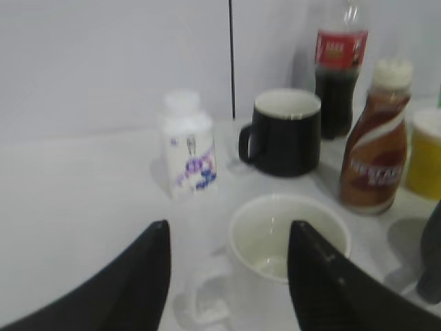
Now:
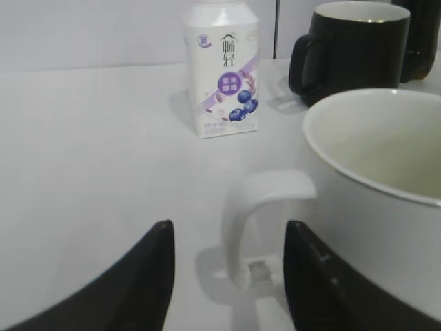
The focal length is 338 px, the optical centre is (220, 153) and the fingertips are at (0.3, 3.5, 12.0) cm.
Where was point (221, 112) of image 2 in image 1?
[189, 185]
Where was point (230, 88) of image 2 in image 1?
[194, 168]
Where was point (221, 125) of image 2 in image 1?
[189, 192]
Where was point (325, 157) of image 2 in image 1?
[236, 252]
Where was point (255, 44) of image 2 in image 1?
[210, 139]
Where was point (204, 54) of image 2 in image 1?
[175, 150]
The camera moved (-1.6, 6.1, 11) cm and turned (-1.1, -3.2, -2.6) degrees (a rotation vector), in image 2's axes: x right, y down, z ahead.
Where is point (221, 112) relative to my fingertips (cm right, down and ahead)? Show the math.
In image 1: (189, 185)
Lens distortion: small
Corrected for the turn = (189, 185) rotated by (1.1, 3.2, 2.6) degrees = (207, 177)
Shift in y = 177 - 112 = 65 px
Pixels from centre = 177 - 153 = 24 px
Depth = (focal length * move down - pixels from centre * move ahead) / shift = (338 * 6.1 - 24 * 11) / 65 = (2061.8 - 264) / 65 = 1797.8 / 65 = 27.7 cm
Right of the camera = (x - centre x) * depth / focal length = (221 - 220) * 27.7 / 338 = 0.1 cm
Down from the camera = (y - centre y) * depth / focal length = (112 - 153) * 27.7 / 338 = -3.4 cm
Offset = (right, down, depth) - fingertips = (0.1, -3.4, 27.7) - (0.3, 3.5, 12.0) = (-0.2, -6.9, 15.7) cm
Between the fingers? no
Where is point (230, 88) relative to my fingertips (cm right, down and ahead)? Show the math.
In image 1: (194, 168)
Lens distortion: small
Corrected for the turn = (194, 168) rotated by (1.1, 3.2, 2.6) degrees = (212, 161)
Shift in y = 161 - 88 = 73 px
Pixels from centre = 161 - 153 = 8 px
Depth = (focal length * move down - pixels from centre * move ahead) / shift = (338 * 6.1 - 8 * 11) / 73 = (2061.8 - 88) / 73 = 1973.8 / 73 = 27.0 cm
Right of the camera = (x - centre x) * depth / focal length = (230 - 220) * 27.0 / 338 = 0.8 cm
Down from the camera = (y - centre y) * depth / focal length = (88 - 153) * 27.0 / 338 = -5.2 cm
Offset = (right, down, depth) - fingertips = (0.8, -5.2, 27.0) - (0.3, 3.5, 12.0) = (0.5, -8.7, 15.0) cm
Between the fingers? no
